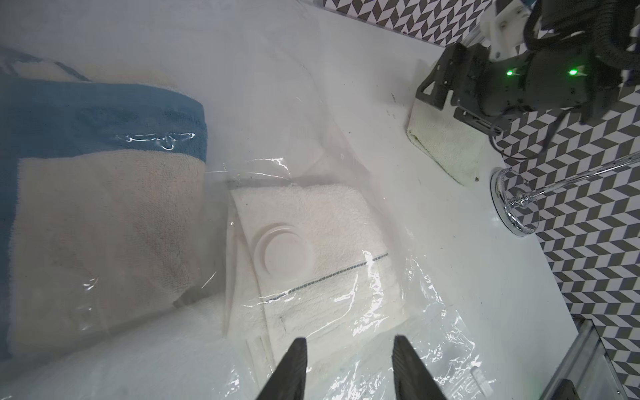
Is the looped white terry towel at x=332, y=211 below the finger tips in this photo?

No.

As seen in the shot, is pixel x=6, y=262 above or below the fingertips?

Above.

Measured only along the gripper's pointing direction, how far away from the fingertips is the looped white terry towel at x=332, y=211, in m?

Roughly 0.16 m.

